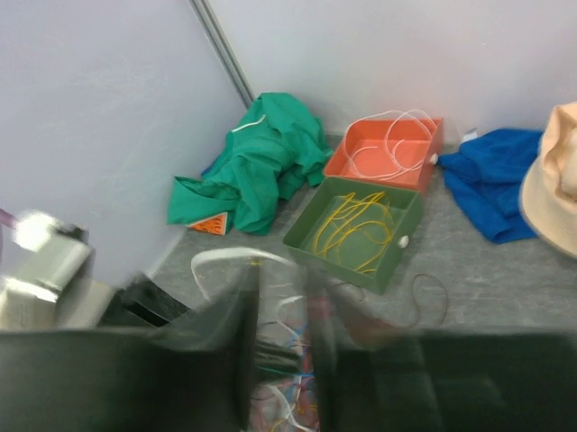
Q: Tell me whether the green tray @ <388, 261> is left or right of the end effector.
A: right
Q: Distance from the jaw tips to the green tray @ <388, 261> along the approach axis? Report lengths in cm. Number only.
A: 22.8
